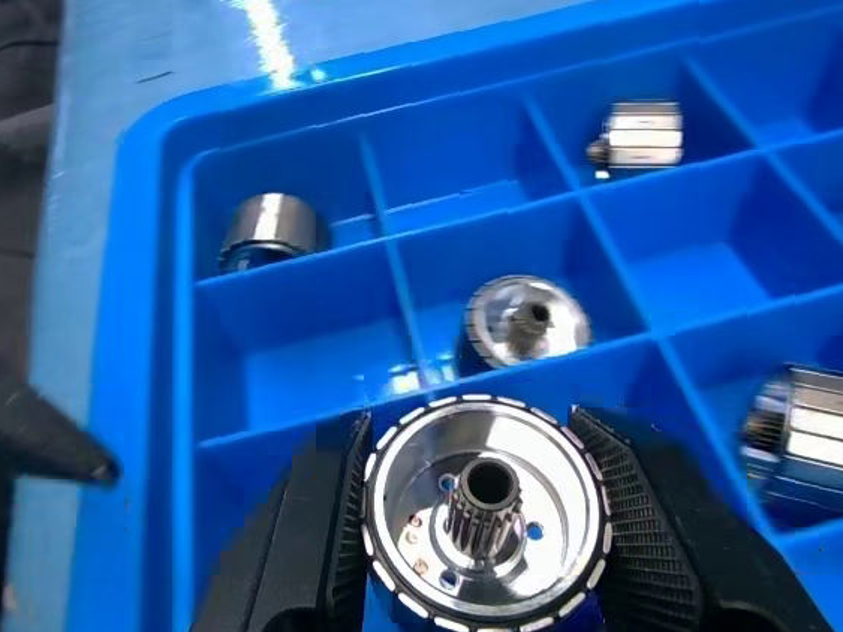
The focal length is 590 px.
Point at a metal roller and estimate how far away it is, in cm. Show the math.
Location: (277, 228)
Edges: (226, 238), (318, 216)
Size in the image = √((318 − 226)² + (238 − 216)²) = 95 px
Actual size ≈ 2.7 cm
Depth = focal length × actual size / size in the image = 590 × 2.7 / 95 = 16.8 cm
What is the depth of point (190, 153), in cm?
16.8
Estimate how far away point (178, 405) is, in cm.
12.6
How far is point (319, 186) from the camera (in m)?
0.186
